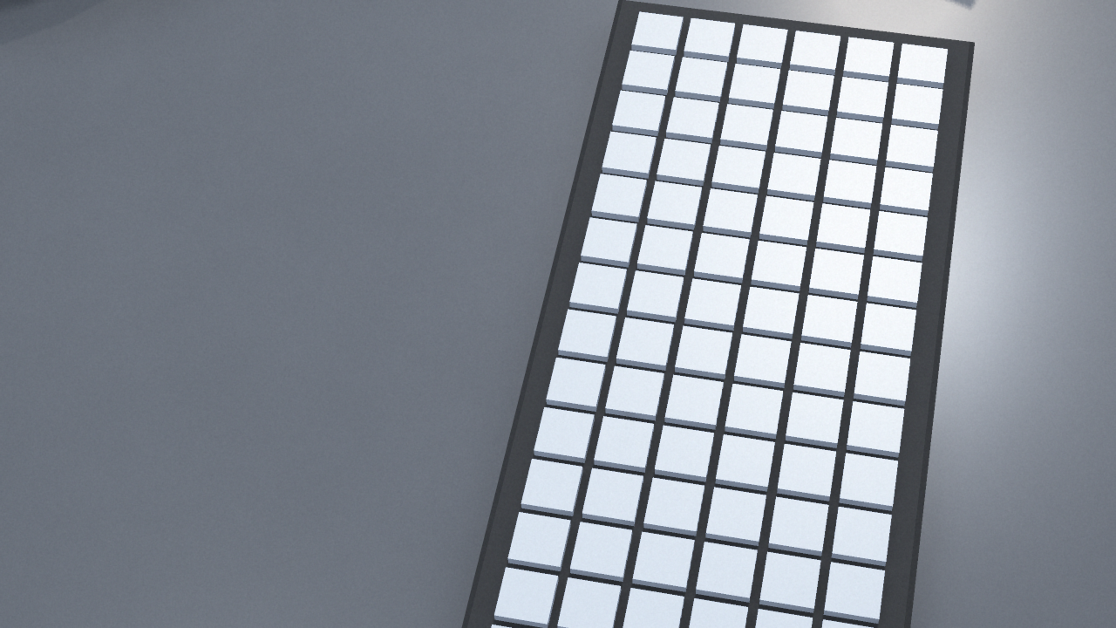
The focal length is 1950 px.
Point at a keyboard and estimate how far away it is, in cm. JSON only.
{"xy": [737, 334], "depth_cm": 63.0}
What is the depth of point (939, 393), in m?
0.630
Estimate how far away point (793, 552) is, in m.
0.585
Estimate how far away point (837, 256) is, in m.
0.642
